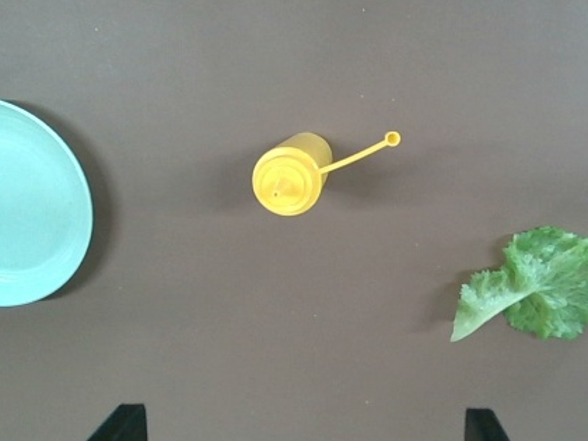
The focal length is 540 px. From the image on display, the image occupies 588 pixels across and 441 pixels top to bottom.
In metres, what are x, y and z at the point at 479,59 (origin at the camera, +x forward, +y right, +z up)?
(0.466, 0.164, 0.143)

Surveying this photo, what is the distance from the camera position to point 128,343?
22.45 inches

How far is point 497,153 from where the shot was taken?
1.585 ft

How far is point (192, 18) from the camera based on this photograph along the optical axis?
0.486 m

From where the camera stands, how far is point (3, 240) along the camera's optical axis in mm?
551

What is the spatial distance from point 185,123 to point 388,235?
0.216 meters

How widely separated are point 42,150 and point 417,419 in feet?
1.484

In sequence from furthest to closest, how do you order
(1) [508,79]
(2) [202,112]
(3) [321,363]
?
1. (3) [321,363]
2. (2) [202,112]
3. (1) [508,79]

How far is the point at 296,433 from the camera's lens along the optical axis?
57.5cm

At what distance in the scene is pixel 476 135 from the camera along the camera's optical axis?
0.481 metres

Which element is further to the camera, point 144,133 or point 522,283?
point 144,133

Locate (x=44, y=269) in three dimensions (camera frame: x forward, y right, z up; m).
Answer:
(0.547, -0.240, -0.048)

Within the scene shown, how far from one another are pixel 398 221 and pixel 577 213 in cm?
17.0

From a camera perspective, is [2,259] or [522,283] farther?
[2,259]

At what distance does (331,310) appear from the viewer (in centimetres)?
53.8

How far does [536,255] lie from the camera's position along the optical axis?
494 millimetres

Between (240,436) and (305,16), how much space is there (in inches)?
16.86

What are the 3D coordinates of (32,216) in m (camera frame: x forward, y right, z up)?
(0.541, -0.247, 0.004)

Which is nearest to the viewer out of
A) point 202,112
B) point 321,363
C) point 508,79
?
point 508,79

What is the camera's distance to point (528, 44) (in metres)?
0.458

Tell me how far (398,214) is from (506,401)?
230mm

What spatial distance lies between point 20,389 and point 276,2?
475 millimetres

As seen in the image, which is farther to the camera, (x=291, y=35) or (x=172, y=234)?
(x=172, y=234)
